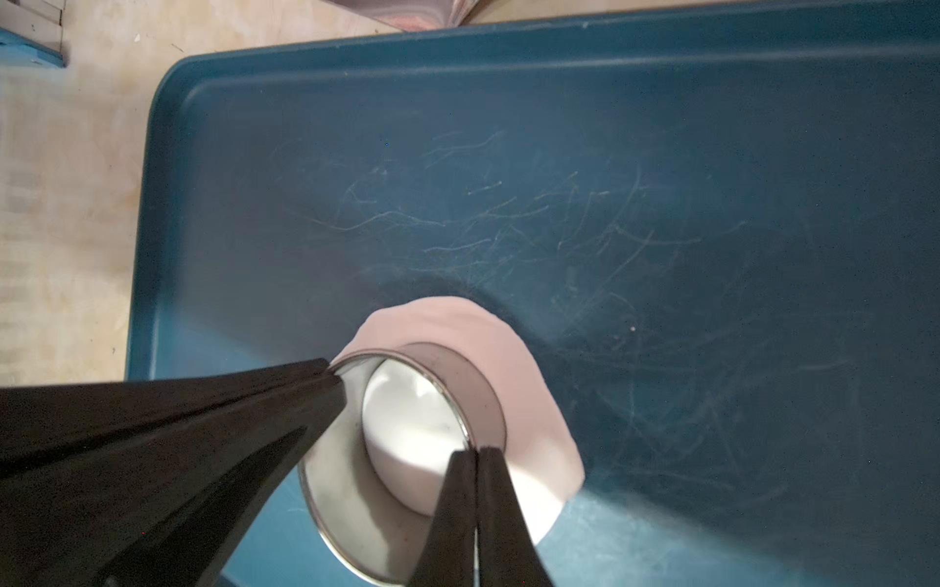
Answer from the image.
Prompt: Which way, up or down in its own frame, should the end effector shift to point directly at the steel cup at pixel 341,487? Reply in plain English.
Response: Move the gripper down.

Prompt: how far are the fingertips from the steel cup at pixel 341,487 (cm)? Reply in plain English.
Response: Roughly 6.3 centimetres.

